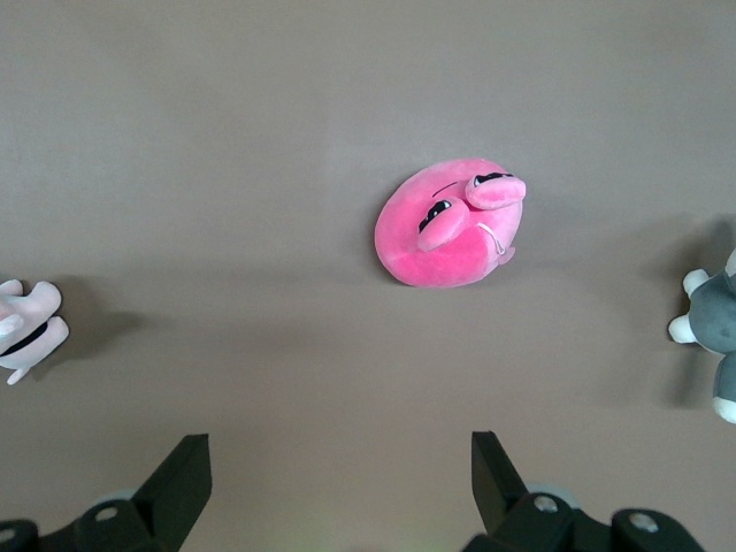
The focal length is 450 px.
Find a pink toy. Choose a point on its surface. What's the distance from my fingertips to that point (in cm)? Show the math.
Where the fingertips would meet: pixel (341, 439), depth ≈ 16.4 cm
Pink toy: pixel (449, 224), depth ≈ 46.1 cm
Ahead = object depth - fingertip depth = 46.1 - 16.4 = 29.7 cm
Right of the fingertips ≈ 9.2 cm
Down from the fingertips ≈ -11.5 cm
Total distance = √(ahead² + right² + down²) = √(29.7² + 9.2² + (-11.5)²) = 33.2 cm
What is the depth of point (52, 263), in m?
0.625
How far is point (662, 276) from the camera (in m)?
0.654
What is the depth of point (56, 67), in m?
0.587
